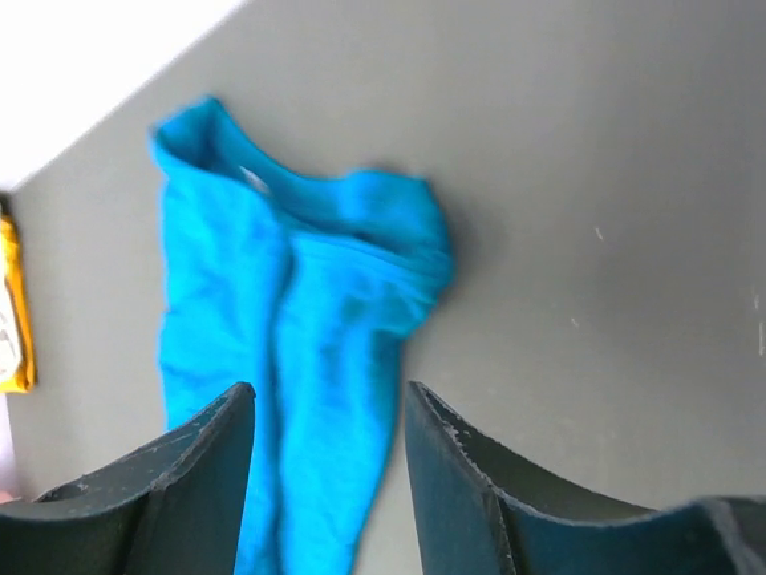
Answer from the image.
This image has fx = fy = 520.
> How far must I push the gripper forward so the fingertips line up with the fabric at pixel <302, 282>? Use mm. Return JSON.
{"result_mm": 73}
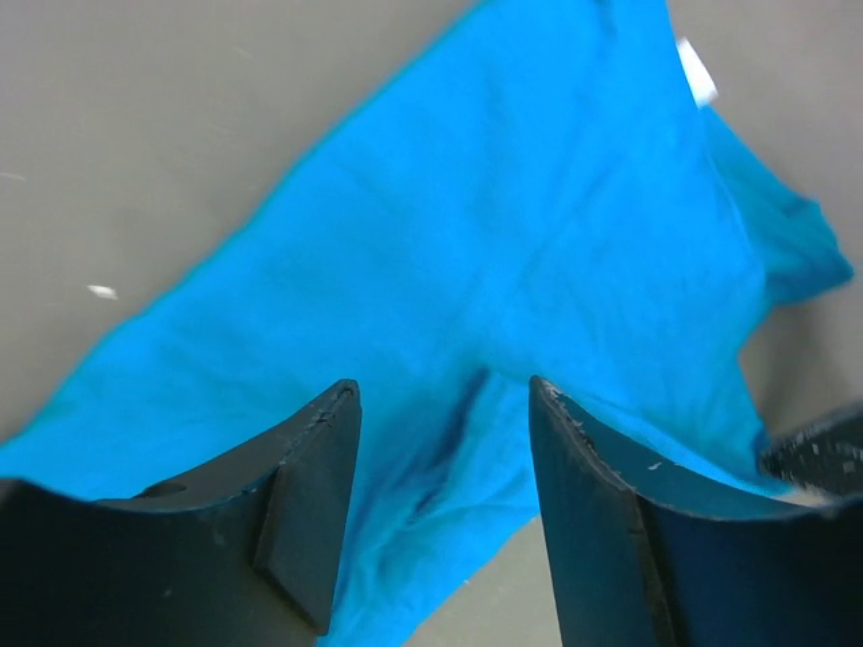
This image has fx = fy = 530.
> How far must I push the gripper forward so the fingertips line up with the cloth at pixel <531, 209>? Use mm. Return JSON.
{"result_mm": 88}
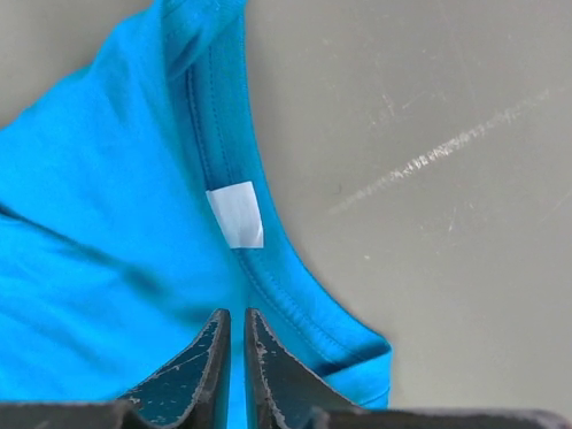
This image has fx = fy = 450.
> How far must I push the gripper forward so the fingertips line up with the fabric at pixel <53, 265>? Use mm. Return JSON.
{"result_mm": 38}
